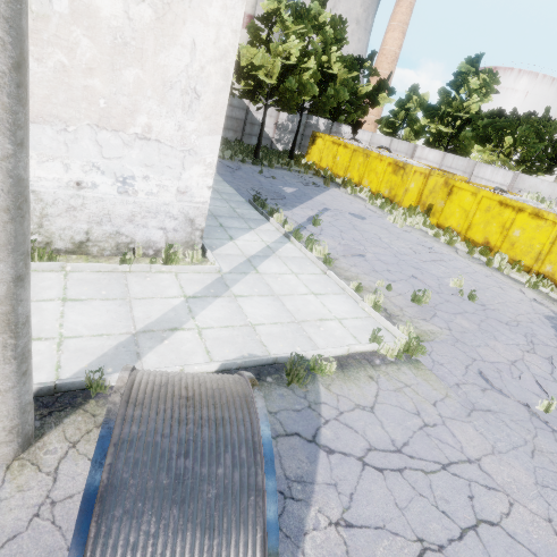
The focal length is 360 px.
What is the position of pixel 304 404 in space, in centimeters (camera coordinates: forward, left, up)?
(539, -39, -178)

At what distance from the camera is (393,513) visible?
426 cm

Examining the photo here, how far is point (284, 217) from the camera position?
13.7 m

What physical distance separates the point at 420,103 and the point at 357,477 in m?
38.1

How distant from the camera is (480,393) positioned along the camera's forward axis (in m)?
6.68

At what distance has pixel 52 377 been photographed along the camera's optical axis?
15.6 ft

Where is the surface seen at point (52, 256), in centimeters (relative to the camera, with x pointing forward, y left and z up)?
(692, 423, 43)

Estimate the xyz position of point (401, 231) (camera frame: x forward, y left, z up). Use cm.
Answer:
(1619, -558, 216)

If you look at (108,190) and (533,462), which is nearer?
(533,462)

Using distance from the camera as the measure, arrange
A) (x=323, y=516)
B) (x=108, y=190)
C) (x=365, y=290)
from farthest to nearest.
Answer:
(x=365, y=290), (x=108, y=190), (x=323, y=516)

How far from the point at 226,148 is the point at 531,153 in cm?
2040

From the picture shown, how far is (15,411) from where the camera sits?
3560 millimetres

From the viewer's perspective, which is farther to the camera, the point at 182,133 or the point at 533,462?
the point at 182,133

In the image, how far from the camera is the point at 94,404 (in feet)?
15.0

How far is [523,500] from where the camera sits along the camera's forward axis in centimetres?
483

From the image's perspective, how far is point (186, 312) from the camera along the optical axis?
668 cm

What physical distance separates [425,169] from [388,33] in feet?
213

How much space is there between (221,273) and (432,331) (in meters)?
4.99

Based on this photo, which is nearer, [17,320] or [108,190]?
[17,320]

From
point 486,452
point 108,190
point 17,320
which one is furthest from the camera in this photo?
point 108,190

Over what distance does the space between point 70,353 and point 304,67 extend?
2450 centimetres

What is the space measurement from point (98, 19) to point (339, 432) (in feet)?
24.3

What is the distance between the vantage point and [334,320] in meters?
7.71
